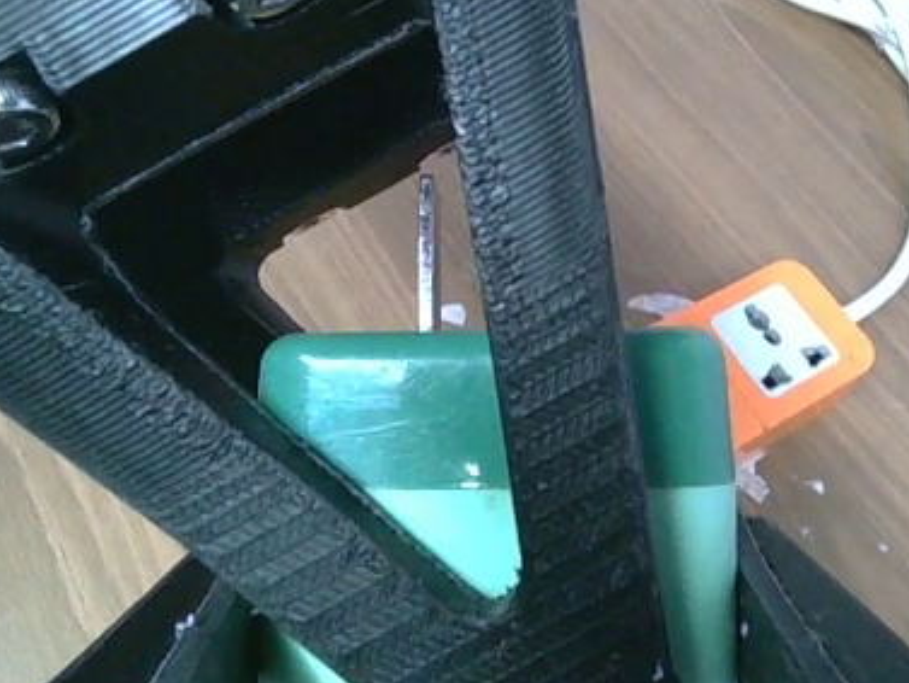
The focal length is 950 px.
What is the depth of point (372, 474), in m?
0.078
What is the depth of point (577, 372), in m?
0.063
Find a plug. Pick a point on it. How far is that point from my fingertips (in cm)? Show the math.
Where the fingertips would meet: pixel (497, 572), depth ≈ 9.6 cm
Plug: pixel (796, 351), depth ≈ 31.8 cm
Ahead = object depth - fingertip depth = 31.8 - 9.6 = 22.2 cm
Right of the fingertips ≈ 10.2 cm
Down from the fingertips ≈ 0.2 cm
Distance = √(ahead² + right² + down²) = √(22.2² + 10.2² + 0.2²) = 24.4 cm
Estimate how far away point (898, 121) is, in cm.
43.4
